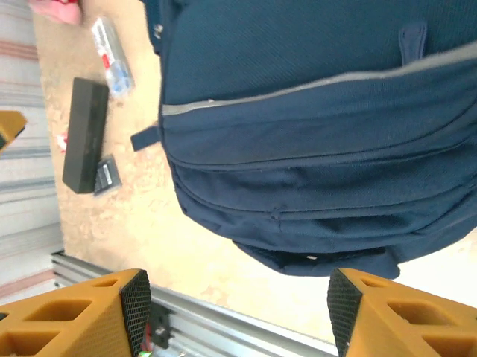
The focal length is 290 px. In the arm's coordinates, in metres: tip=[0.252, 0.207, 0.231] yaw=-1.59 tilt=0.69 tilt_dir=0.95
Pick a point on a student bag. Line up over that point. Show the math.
Student bag: pixel (314, 141)
Spot straight below the gripper: (333, 219)
Error right in the picture ≈ -0.016 m
Error up in the picture ≈ 0.047 m
Picture right, in the arm's axes = (cos(yaw), sin(yaw)) = (cos(-1.59), sin(-1.59)) = (-0.019, -1.000)
Picture up, in the arm's axes = (-sin(yaw), cos(yaw)) = (1.000, -0.019)
Move = error right · picture right + error up · picture up = -0.016 · (-0.019, -1.000) + 0.047 · (1.000, -0.019) = (0.047, 0.015) m
Goal = tip + move = (0.252, 0.207) + (0.047, 0.015) = (0.299, 0.222) m
Distance to move = √(0.047² + 0.015²) = 0.049 m
Lined up before the move (within 0.02 m)? 0.049 ≥ 0.02, so no
